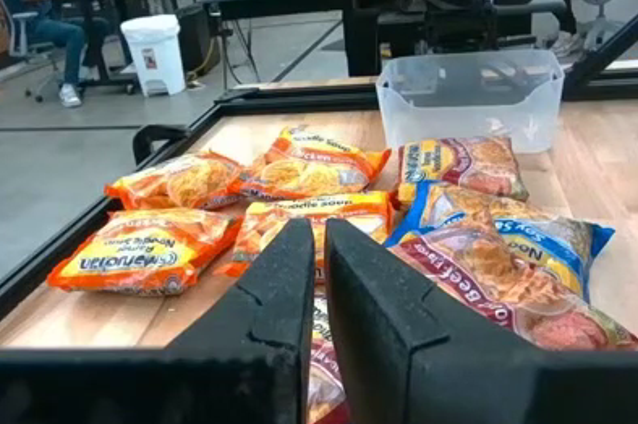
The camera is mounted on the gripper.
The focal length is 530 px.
### Suppose another picture is butted against this photo's right edge. Is the orange Maruchan packet at pixel [144, 256] nearer that shared border than the opposite edge?
no

### In top-left-origin pixel coordinates, is the y of the orange noodle packet at pixel [191, 182] minus the y of the orange Maruchan packet at pixel [144, 256] positive or negative?
negative

### I want to add a text label beside the orange Maruchan packet at pixel [144, 256] on its side away from the gripper. Should it go to the right or left of the orange Maruchan packet at pixel [144, 256]?
left

